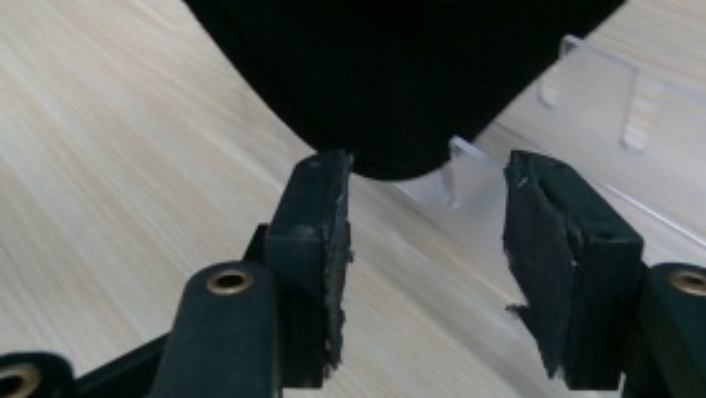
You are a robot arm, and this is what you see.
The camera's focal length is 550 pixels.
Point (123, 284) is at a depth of 241 mm.
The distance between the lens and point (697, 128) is 176 mm.
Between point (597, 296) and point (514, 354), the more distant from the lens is point (514, 354).
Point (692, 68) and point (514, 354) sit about 178 mm from each other.
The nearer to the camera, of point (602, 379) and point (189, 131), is point (602, 379).
